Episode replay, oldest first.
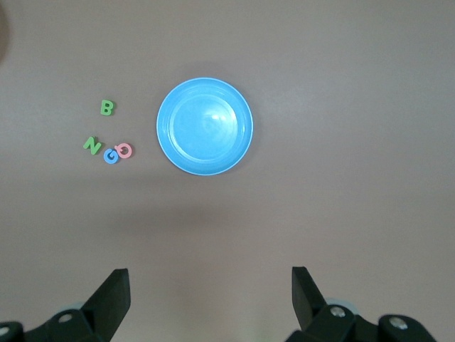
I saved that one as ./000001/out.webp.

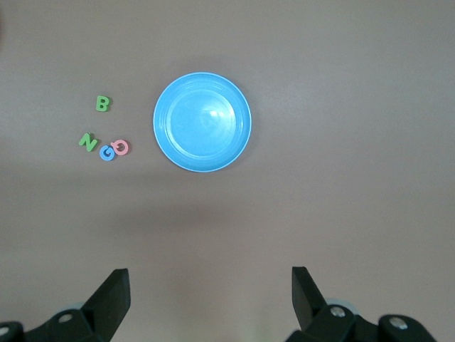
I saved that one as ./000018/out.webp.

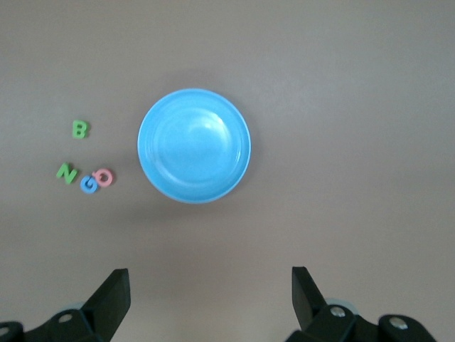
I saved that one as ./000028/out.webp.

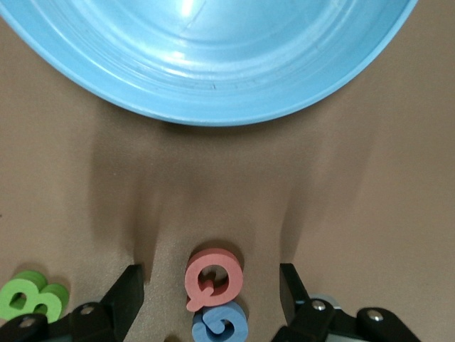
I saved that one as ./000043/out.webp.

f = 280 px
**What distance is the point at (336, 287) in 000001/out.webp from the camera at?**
approximately 627 mm

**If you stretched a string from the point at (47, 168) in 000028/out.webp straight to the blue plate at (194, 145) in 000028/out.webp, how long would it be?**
approximately 285 mm

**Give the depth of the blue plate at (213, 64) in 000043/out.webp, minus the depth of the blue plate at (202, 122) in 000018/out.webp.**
-438 mm

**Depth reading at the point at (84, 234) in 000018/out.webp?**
approximately 617 mm

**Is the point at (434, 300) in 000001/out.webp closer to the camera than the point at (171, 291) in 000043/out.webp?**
no

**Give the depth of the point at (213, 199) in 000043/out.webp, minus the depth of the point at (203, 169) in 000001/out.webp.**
-431 mm

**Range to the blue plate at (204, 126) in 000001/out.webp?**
approximately 583 mm

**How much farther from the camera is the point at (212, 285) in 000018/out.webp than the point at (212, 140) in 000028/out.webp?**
131 mm

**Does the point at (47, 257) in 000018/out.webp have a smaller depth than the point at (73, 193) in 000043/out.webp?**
no

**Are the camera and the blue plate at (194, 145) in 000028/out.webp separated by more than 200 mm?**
yes

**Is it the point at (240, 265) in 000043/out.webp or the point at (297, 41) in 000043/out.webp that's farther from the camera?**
the point at (240, 265) in 000043/out.webp

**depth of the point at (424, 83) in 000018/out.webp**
approximately 553 mm

